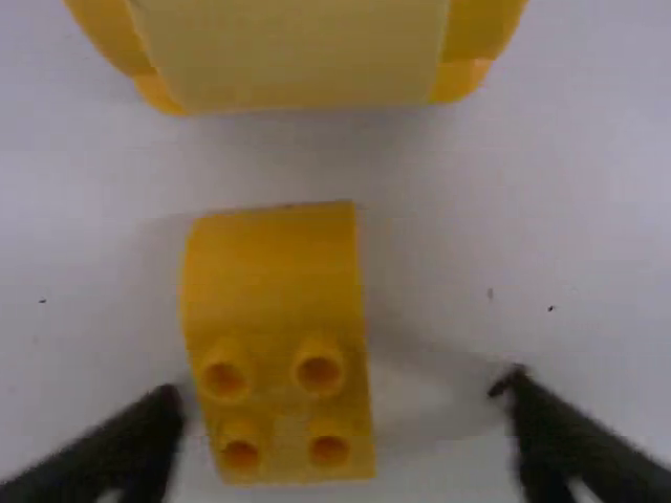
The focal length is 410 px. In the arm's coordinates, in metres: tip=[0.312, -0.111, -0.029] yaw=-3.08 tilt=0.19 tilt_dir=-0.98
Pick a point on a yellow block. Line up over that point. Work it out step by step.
Yellow block: pixel (278, 340)
Going straight down, the gripper lands at: (346, 403)
Error right in the picture ≈ -0.009 m
Error up in the picture ≈ 0.028 m
Picture right, in the arm's axes = (cos(yaw), sin(yaw)) = (cos(-3.08), sin(-3.08)) = (-0.998, -0.062)
Picture up, in the arm's axes = (-sin(yaw), cos(yaw)) = (0.062, -0.998)
Move = error right × picture right + error up × picture up = -0.009 × (-0.998, -0.062) + 0.028 × (0.062, -0.998) = (0.011, -0.027) m
New position = tip + move = (0.312, -0.111) + (0.011, -0.027) = (0.323, -0.138) m
Length of the move = √(0.011² + (-0.027)²) = 0.029 m
Already lined up (within 0.02 m)? 0.029 ≥ 0.02, so no
